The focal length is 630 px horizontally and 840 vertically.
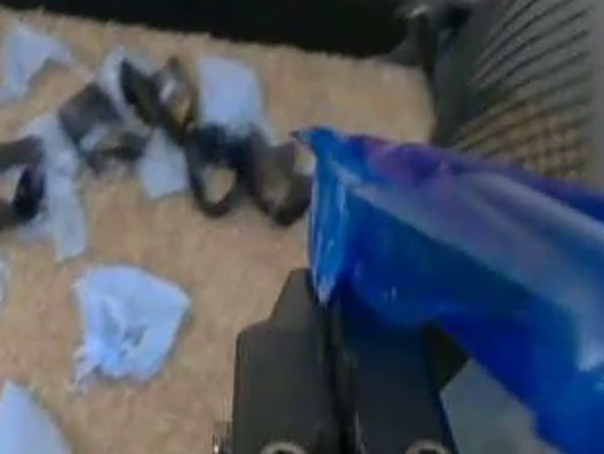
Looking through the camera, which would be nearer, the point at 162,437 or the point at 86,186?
the point at 162,437

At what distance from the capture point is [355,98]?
499 mm

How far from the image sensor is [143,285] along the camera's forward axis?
0.35m

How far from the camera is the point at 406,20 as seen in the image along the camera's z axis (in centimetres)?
50.9

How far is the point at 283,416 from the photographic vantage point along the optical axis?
0.319 ft

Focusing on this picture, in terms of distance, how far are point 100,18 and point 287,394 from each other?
0.40 metres

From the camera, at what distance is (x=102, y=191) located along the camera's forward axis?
0.38m

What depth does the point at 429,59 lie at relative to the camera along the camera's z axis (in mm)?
521

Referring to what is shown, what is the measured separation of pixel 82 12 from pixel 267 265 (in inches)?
7.77

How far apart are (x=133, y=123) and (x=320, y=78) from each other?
153 millimetres

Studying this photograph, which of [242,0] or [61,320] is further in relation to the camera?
[242,0]

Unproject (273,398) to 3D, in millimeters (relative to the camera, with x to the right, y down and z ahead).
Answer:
(-5, 21, 101)

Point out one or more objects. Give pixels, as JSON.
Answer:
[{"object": "bin", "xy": [528, 39]}]

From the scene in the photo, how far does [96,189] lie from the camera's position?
381mm

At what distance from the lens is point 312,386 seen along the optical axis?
10.3 centimetres

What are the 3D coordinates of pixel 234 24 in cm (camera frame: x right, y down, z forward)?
(-5.1, -11.2, 48.1)

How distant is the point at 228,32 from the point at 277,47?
39 millimetres

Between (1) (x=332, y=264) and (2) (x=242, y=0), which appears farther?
(2) (x=242, y=0)
